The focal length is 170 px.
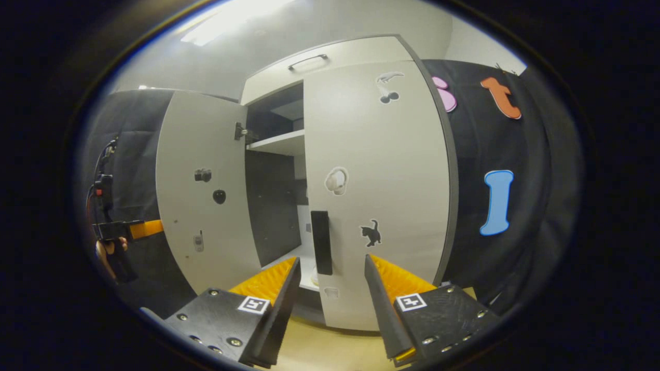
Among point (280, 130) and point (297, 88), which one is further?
point (280, 130)

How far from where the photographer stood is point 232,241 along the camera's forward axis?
380 millimetres

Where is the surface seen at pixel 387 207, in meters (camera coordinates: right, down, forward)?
(0.101, 0.044, 0.281)

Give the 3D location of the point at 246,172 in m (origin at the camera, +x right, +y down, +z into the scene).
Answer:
(-0.247, -0.047, 0.452)

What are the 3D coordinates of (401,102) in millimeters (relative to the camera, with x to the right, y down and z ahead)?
(133, -176, 256)

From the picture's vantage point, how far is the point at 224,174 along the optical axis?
0.380m

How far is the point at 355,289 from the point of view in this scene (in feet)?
1.026

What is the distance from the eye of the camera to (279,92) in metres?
0.386

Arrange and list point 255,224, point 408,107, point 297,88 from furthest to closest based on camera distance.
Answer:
point 255,224 > point 297,88 > point 408,107

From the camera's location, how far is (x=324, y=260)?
12.17 inches

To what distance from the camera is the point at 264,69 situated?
15.74 inches

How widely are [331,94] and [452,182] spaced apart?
0.306m

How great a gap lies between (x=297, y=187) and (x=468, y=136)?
2.541ft

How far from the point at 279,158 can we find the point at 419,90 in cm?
51.5

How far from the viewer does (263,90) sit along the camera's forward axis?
0.393 metres

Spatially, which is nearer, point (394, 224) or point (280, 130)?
point (394, 224)

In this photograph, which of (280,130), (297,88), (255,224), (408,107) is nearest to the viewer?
(408,107)

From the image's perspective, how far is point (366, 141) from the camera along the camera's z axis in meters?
0.290

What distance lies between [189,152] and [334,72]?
0.396 meters

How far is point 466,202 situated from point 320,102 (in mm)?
661

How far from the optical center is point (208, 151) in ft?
1.093

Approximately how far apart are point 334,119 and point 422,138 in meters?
0.173

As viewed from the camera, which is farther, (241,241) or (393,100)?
(241,241)
